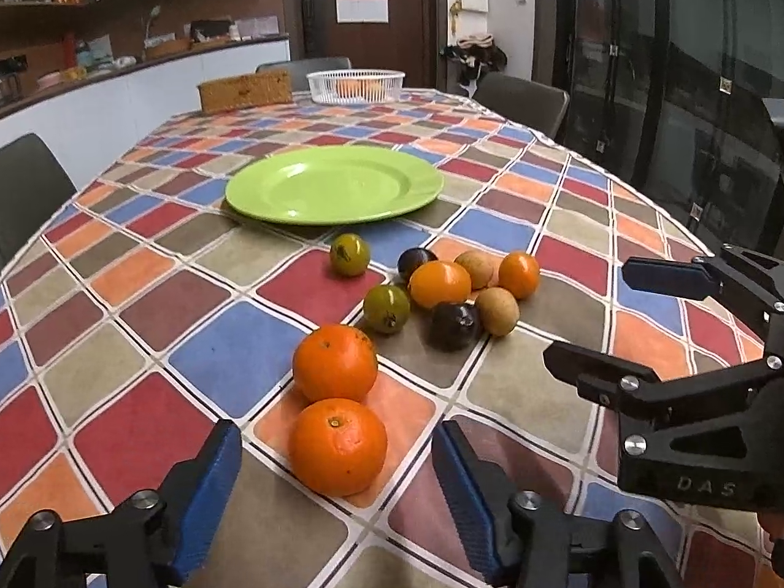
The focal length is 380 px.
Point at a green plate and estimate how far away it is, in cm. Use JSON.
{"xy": [321, 185], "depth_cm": 38.3}
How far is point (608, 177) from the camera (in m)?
0.448
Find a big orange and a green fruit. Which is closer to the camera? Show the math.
Big orange: pixel (338, 440), depth ≈ 13.5 cm
Green fruit: pixel (386, 304), depth ≈ 20.6 cm
Depths: 13.5 < 20.6
Closer to the camera: big orange
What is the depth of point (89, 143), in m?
1.210
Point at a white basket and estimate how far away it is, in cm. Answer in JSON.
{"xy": [359, 86], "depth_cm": 76.4}
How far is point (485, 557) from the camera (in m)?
0.065
